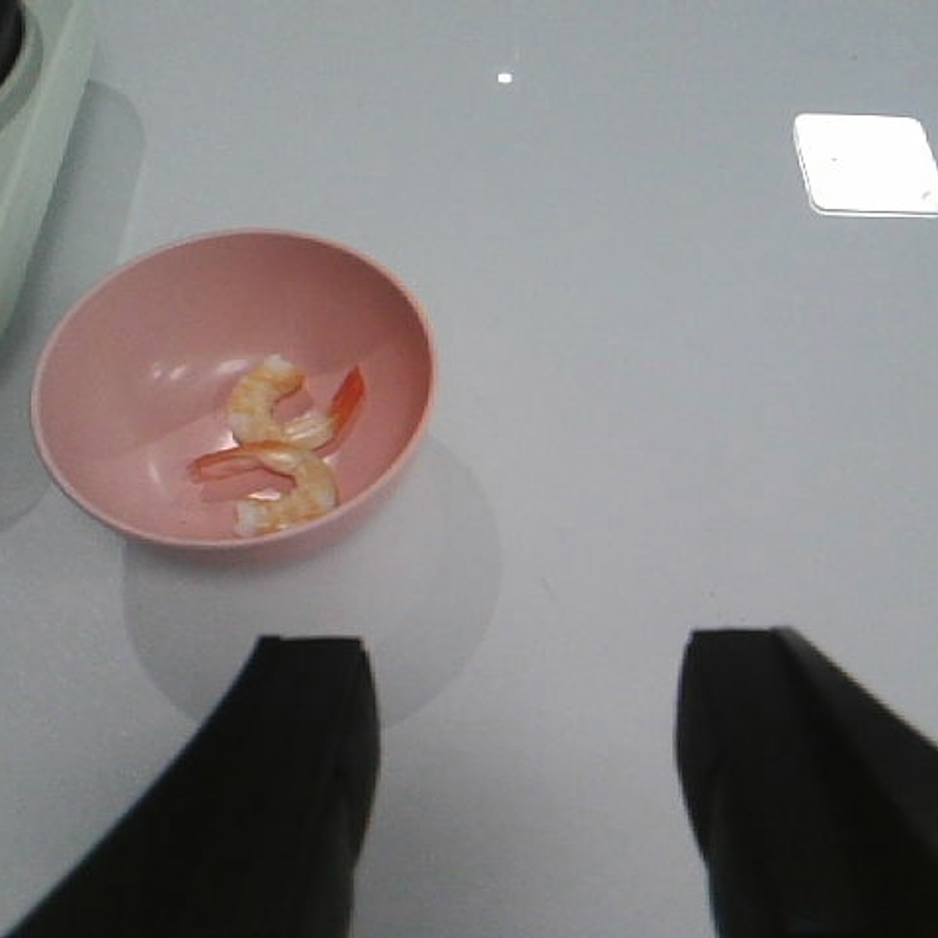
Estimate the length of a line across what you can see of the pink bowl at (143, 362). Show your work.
True size ≈ 13.1 cm
Edges: (32, 391), (432, 391)
Size in pixels = 432 - 32 = 400 px
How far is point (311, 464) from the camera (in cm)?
36.3
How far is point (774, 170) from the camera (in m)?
0.482
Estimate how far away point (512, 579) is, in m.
0.357
